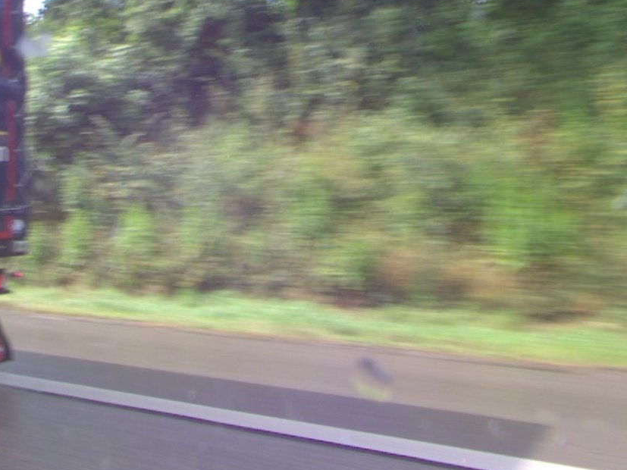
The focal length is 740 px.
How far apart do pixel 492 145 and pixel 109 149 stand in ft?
27.6

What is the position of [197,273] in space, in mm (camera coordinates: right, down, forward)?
(-1927, 607, 12183)

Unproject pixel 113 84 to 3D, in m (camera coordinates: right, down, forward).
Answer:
(-4.48, -3.24, 16.13)

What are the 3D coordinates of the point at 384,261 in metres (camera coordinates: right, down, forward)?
(1.05, 0.40, 11.73)

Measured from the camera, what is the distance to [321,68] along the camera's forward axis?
15.1m

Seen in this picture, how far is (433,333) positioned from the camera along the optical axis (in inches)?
352

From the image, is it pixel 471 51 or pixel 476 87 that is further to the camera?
pixel 471 51

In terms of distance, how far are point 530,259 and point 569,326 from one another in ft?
3.36

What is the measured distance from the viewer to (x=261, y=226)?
13213 millimetres

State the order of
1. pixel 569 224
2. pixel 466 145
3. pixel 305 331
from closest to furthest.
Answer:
pixel 305 331 < pixel 569 224 < pixel 466 145

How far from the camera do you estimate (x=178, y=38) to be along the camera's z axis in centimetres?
1752

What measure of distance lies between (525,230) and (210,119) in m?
8.98

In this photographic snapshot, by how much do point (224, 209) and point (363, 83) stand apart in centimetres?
466

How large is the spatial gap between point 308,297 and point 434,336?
306 cm

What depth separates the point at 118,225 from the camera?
14.8 m

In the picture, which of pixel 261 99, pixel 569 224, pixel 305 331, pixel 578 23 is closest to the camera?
pixel 305 331

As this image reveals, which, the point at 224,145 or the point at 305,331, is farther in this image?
the point at 224,145

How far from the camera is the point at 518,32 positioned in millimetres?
15507

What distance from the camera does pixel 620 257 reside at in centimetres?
1041

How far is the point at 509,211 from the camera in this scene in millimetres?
11246

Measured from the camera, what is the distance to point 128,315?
10171mm

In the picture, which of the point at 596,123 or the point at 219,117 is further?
the point at 219,117

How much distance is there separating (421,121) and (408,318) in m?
4.74
